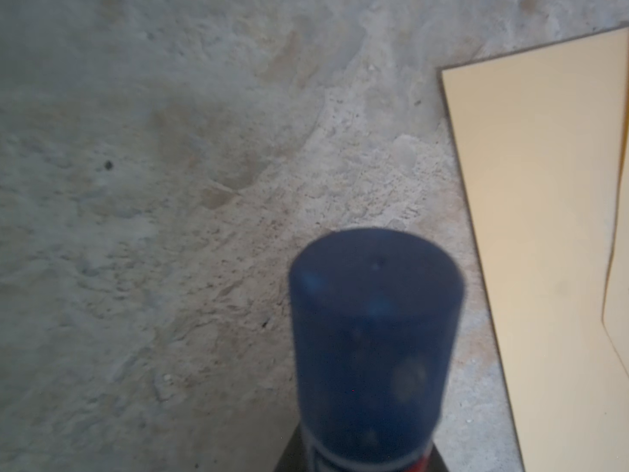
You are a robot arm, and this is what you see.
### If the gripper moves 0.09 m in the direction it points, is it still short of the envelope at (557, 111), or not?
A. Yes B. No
B

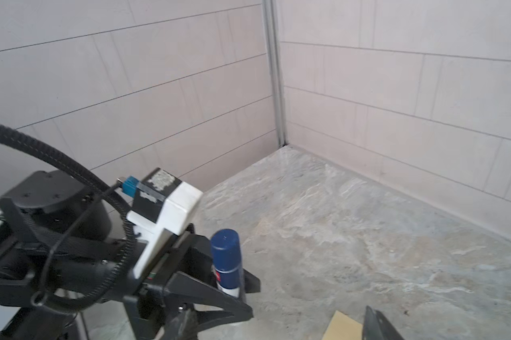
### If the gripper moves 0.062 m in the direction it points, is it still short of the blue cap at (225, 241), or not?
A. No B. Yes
B

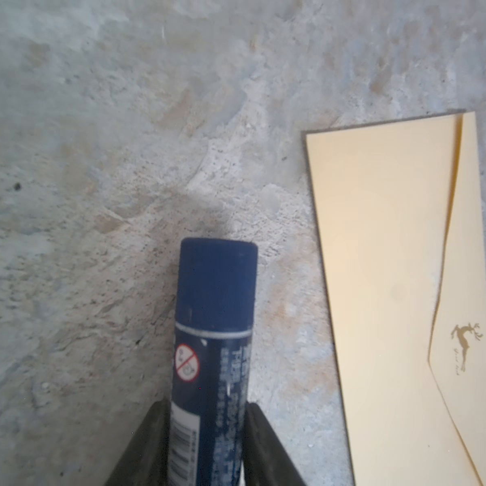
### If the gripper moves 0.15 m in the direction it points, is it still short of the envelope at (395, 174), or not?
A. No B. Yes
A

